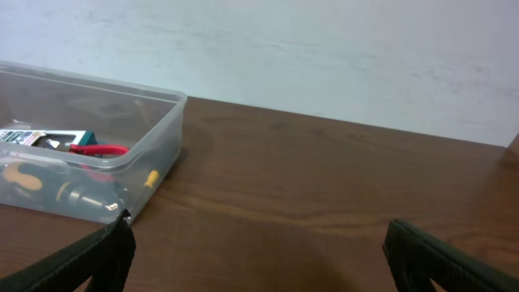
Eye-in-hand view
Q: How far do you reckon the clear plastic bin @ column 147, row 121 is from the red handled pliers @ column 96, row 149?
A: 8.2 centimeters
